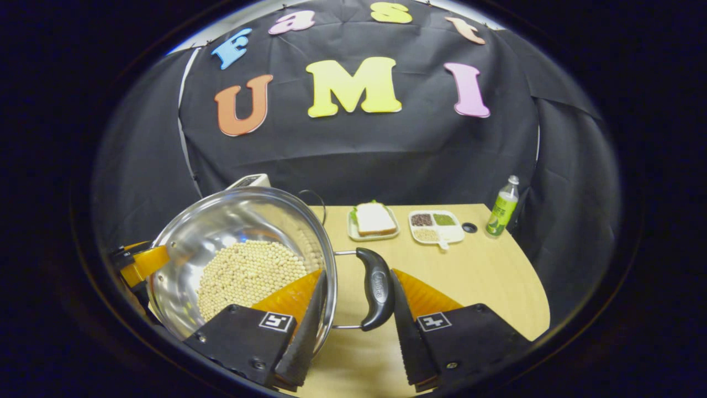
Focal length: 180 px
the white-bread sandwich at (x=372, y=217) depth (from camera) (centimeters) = 52
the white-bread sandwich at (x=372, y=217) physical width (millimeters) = 105
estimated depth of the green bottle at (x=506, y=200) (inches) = 14
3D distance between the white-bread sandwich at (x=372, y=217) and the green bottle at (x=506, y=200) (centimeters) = 40
